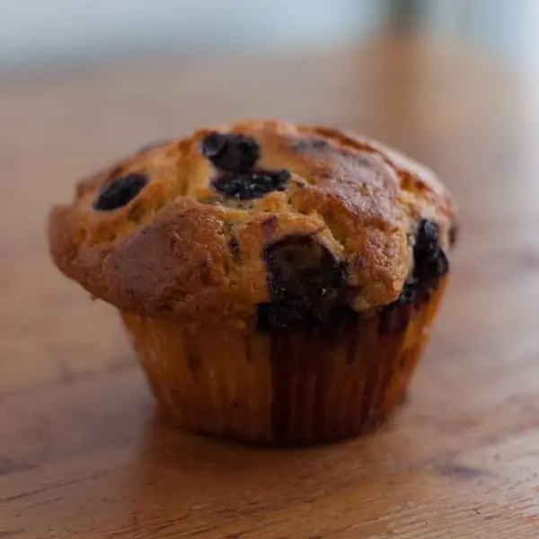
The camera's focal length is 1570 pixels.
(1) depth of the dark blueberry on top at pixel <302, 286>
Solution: 30 cm
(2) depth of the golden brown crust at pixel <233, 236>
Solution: 31 cm
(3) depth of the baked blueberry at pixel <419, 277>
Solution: 32 cm
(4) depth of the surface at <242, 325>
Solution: 31 cm
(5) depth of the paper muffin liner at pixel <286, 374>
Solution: 32 cm
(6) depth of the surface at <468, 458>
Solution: 32 cm
